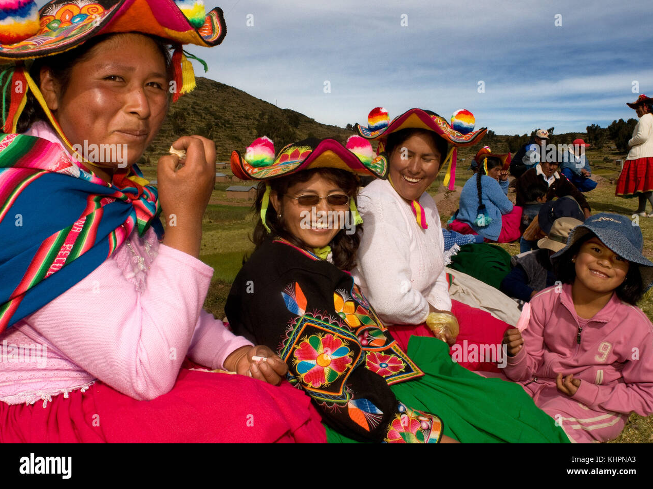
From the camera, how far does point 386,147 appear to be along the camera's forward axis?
357 cm

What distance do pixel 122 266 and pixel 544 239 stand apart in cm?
372

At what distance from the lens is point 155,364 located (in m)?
1.29

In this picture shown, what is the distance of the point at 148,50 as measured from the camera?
1.53 metres

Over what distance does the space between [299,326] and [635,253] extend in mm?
2127

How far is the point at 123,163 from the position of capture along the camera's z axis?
4.97 feet

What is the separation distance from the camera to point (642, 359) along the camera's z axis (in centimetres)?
266

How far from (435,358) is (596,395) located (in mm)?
997

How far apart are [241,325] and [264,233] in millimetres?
606

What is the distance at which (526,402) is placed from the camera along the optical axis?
7.65ft

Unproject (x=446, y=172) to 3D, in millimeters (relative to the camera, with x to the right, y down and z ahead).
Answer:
(1030, -619, 3868)

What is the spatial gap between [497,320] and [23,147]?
9.93 ft

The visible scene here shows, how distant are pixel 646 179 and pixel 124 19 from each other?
12.1 m

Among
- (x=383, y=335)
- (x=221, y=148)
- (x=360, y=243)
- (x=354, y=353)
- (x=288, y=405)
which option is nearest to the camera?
(x=288, y=405)

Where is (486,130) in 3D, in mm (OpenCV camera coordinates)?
(1246, -890, 3506)

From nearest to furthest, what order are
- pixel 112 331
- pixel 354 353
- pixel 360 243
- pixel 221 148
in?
1. pixel 112 331
2. pixel 354 353
3. pixel 360 243
4. pixel 221 148

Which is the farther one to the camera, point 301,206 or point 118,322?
point 301,206

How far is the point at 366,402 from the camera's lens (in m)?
1.92

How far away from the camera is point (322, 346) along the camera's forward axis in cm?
195

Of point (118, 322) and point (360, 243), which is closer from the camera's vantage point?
point (118, 322)

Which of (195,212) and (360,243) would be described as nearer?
(195,212)

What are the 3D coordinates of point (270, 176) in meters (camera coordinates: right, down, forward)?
(-0.29, -0.35, 2.33)
